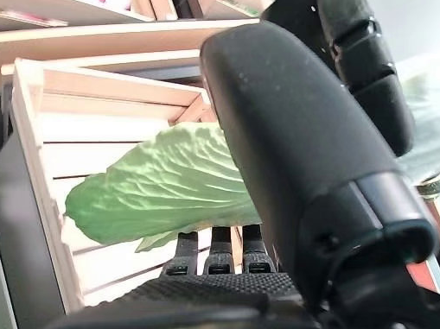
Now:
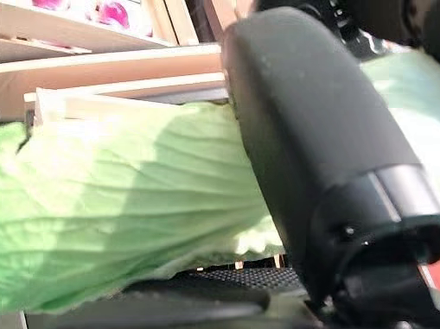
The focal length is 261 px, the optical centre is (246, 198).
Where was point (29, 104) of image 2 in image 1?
[7, 77]
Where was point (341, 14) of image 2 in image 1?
out of view
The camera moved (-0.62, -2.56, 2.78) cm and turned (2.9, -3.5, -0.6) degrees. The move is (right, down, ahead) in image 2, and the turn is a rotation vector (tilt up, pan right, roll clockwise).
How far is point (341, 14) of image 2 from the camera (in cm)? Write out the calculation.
Match in image 1: out of view, so can't triangulate
Depth ~ 16.1 cm
